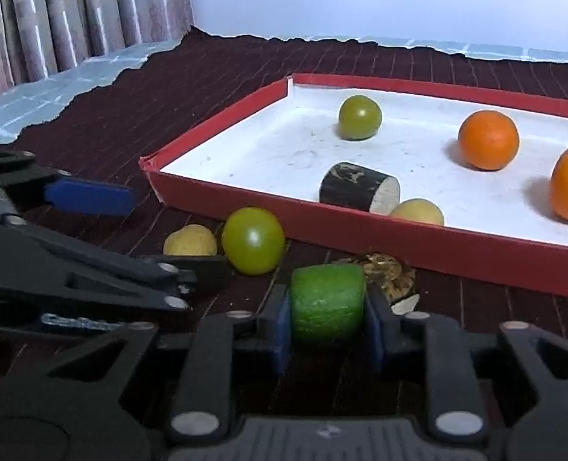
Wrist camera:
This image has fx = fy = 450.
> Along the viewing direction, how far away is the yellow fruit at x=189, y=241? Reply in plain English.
I'd estimate 0.227 m.
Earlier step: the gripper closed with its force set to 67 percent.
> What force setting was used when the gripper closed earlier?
67 percent
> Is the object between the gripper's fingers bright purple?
No, it's green
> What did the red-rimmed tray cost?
Can't tell from the photo
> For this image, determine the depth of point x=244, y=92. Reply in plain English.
The camera is 0.478 m from point x=244, y=92.
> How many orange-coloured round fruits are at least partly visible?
Two
